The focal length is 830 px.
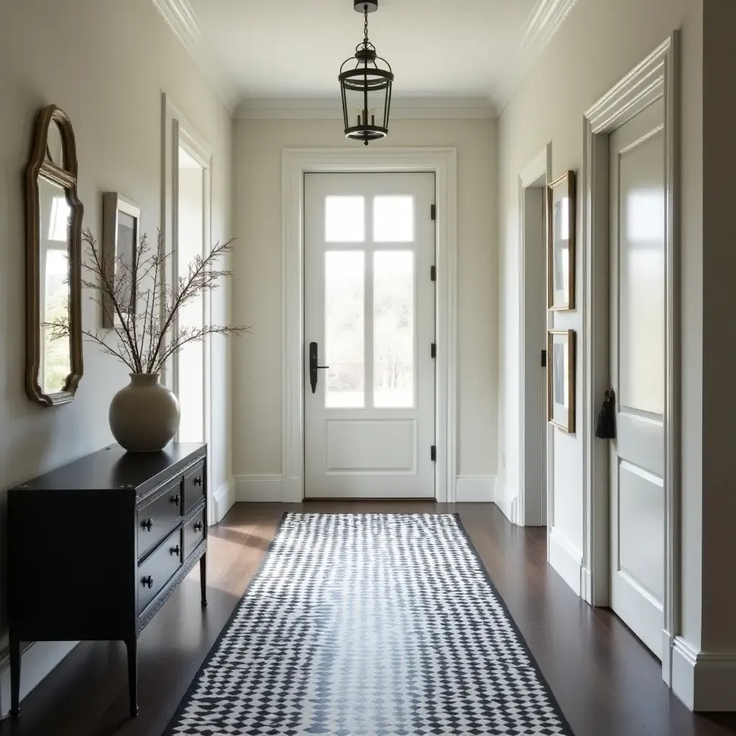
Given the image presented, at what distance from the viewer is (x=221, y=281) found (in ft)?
18.1

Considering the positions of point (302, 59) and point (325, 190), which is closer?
point (302, 59)

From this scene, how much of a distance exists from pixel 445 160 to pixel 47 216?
3723 mm

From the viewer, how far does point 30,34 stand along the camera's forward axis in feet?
8.55

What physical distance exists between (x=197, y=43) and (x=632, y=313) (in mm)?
2887

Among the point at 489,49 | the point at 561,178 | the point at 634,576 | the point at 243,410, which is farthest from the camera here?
the point at 243,410

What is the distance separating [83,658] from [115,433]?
2.68ft

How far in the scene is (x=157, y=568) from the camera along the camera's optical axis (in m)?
2.83

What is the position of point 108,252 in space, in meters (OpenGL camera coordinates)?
(-1.03, 0.46, -3.30)

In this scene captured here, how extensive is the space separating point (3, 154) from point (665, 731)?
259 cm

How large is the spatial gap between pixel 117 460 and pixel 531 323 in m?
2.89

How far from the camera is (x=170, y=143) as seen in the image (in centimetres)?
426

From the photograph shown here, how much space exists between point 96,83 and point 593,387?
2.37 m

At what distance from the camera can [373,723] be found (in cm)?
250

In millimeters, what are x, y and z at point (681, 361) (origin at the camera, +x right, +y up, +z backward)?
(1016, 20, -2697)

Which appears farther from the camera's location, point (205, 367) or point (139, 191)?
point (205, 367)

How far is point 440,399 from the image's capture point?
5984mm

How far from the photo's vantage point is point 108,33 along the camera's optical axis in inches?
131

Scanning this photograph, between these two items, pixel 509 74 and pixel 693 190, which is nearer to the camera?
pixel 693 190

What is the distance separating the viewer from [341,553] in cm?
453

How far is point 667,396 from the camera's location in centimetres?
277

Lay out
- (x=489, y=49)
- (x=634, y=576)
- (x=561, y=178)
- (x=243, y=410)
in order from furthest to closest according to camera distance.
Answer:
1. (x=243, y=410)
2. (x=489, y=49)
3. (x=561, y=178)
4. (x=634, y=576)

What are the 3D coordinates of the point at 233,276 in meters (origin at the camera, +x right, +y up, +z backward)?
(-0.95, 0.65, -5.88)
